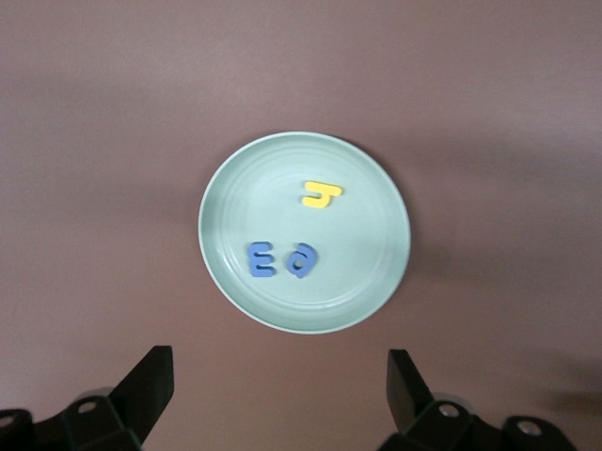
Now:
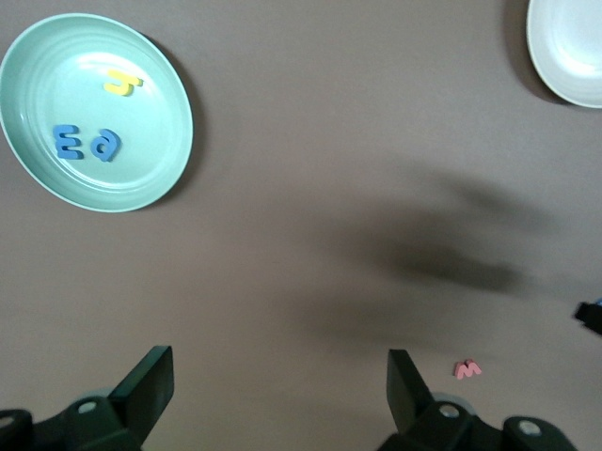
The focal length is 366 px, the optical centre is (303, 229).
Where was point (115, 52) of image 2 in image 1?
[313, 161]
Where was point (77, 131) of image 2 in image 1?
[271, 247]
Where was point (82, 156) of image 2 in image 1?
[275, 272]
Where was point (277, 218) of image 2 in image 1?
[504, 326]
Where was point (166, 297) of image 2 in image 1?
[363, 412]
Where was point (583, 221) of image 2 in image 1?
out of view
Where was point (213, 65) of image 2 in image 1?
[426, 160]
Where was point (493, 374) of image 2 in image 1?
out of view
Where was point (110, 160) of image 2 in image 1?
[308, 275]
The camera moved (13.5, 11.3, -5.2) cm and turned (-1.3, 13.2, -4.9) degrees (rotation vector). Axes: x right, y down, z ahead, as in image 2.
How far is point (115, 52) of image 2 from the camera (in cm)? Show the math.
Same point in image 1: (313, 161)
Lens distortion: small
With the camera's turn undone = (313, 161) rotated by (1.3, -13.2, 4.9) degrees = (234, 148)
Shift in x = 234 - 115 = 119 px
Pixels from centre = 234 - 303 = -69 px
Depth = (focal length * move right - pixels from centre * move ahead) / shift = (366 * 13.5 - (-69) * (-5.2)) / 119 = (4941 - 358.8) / 119 = 4582.2 / 119 = 38.5 cm
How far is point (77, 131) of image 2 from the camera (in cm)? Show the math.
Same point in image 1: (271, 247)
Lens distortion: small
With the camera's turn undone = (271, 247) rotated by (1.3, -13.2, 4.9) degrees = (182, 233)
Shift in x = 182 - 77 = 105 px
Pixels from centre = 182 - 303 = -121 px
Depth = (focal length * move right - pixels from centre * move ahead) / shift = (366 * 13.5 - (-121) * (-5.2)) / 105 = (4941 - 629.2) / 105 = 4311.8 / 105 = 41.1 cm
